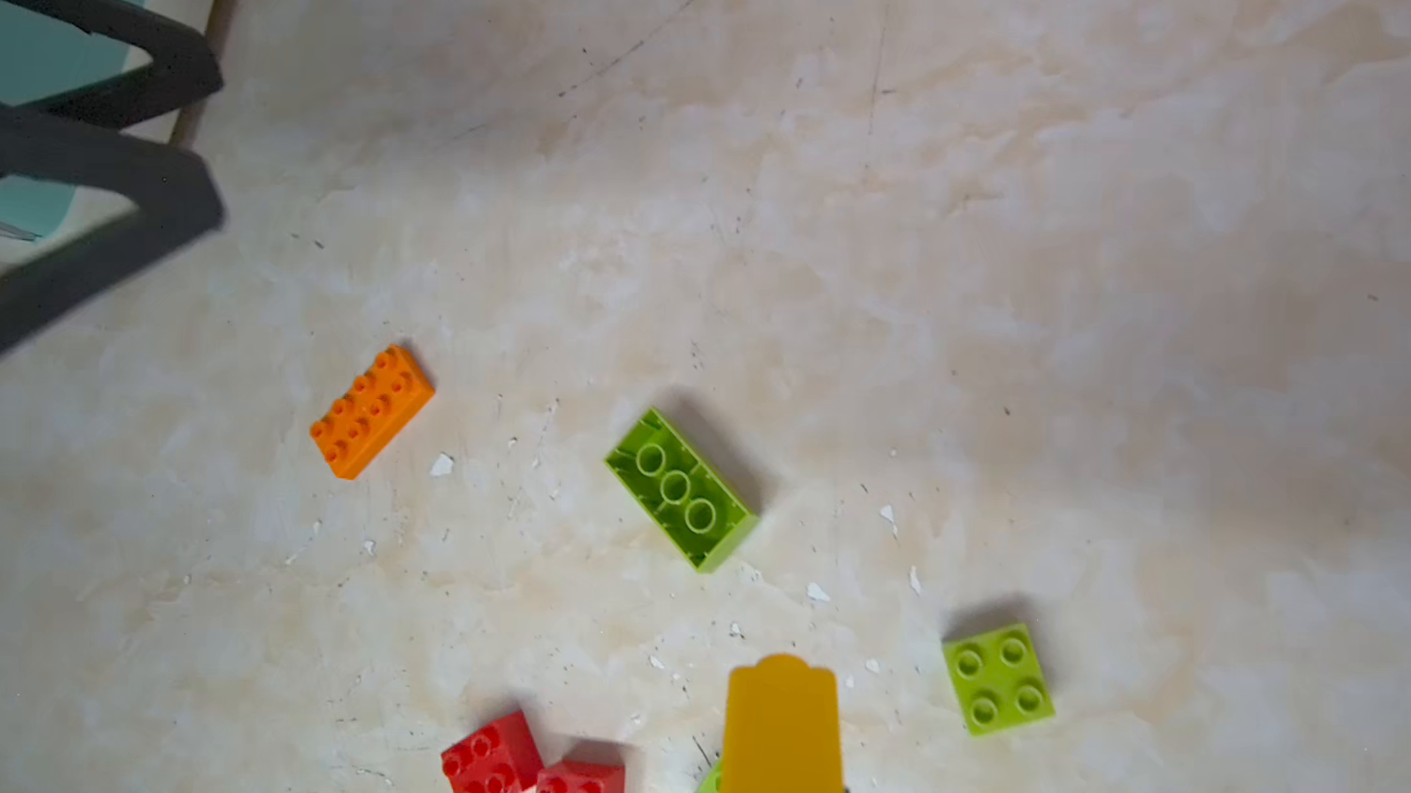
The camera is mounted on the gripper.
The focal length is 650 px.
For the small lime brick @ <996, 672>, the width is 31 millimetres.
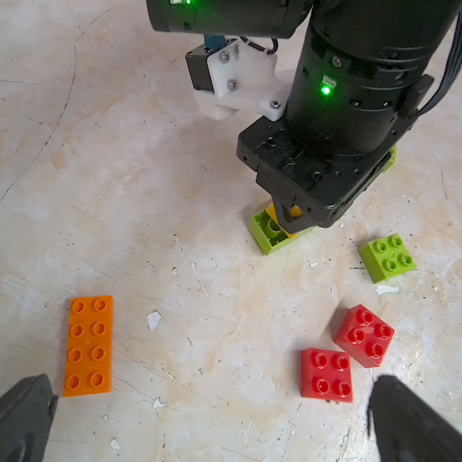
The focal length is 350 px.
For the tall lime-green brick @ <387, 258>, the width is 37 millimetres.
